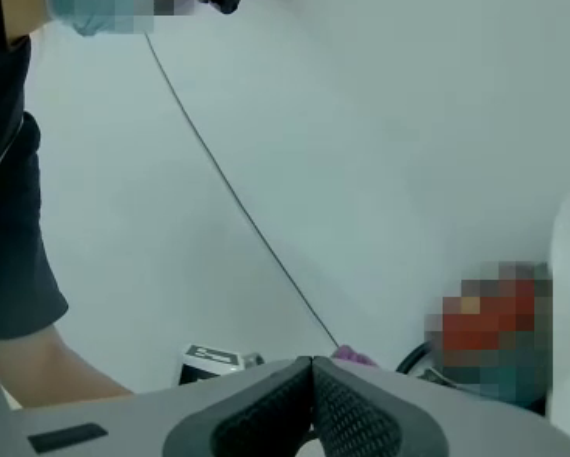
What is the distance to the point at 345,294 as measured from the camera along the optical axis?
64.9 centimetres

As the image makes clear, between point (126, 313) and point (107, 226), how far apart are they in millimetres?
205

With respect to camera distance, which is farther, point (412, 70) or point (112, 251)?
point (412, 70)

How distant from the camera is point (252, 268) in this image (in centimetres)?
58.5

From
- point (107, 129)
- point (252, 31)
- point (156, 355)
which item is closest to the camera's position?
point (156, 355)

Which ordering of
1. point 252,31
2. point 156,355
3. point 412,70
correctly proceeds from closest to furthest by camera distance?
point 156,355, point 412,70, point 252,31

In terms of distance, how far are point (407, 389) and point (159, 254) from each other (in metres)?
0.567

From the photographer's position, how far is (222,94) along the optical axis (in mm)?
713

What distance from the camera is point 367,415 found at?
5.7cm

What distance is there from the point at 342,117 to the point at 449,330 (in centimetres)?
83.7

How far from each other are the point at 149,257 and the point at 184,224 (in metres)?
0.111

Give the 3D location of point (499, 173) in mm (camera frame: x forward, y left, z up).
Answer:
(555, -665, 182)

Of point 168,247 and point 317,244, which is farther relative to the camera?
point 317,244

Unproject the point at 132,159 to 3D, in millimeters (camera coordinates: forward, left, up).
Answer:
(556, 399, 181)

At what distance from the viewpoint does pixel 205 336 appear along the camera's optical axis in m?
0.503

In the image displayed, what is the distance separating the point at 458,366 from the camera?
0.415 m

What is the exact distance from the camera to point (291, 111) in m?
0.792

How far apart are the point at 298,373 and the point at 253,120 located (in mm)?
764

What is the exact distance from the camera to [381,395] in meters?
0.061

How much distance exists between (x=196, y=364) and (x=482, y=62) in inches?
38.19

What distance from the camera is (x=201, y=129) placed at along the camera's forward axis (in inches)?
25.50

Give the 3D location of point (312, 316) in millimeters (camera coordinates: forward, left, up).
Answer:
(599, -72, -235)
